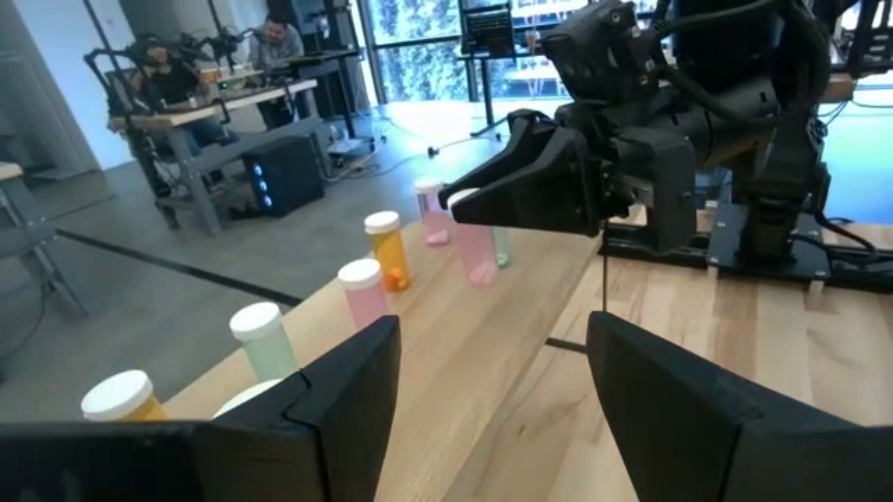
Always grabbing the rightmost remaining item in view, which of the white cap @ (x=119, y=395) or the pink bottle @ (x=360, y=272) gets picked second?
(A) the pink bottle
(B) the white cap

B

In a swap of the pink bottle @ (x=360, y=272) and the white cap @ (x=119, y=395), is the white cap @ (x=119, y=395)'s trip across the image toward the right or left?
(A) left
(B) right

B

